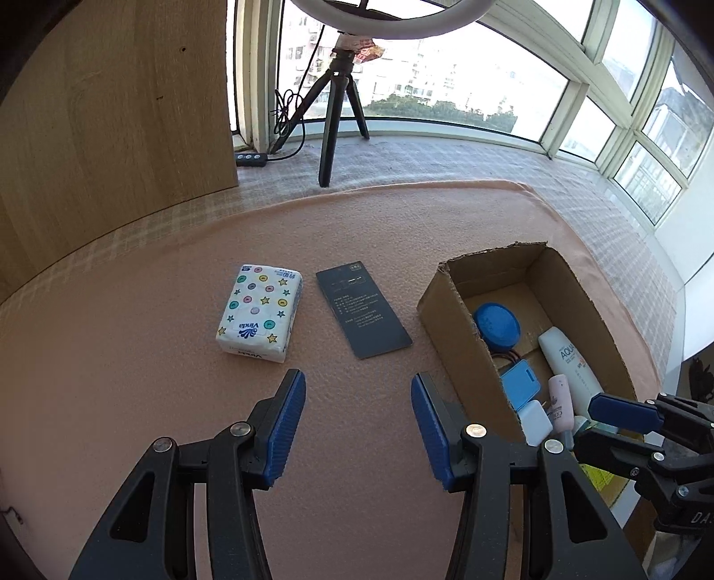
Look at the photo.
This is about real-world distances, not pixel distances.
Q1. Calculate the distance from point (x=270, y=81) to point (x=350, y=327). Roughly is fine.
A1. 15 inches.

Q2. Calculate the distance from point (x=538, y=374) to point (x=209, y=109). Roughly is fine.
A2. 18 inches.

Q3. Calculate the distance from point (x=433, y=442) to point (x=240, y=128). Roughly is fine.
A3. 19 inches.

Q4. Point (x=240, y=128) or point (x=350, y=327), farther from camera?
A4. Point (x=240, y=128).

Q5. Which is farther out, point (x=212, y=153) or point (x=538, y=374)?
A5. Point (x=212, y=153).

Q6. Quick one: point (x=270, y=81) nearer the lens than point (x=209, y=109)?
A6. Nope.

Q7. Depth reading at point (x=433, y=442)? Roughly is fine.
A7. 3 inches.

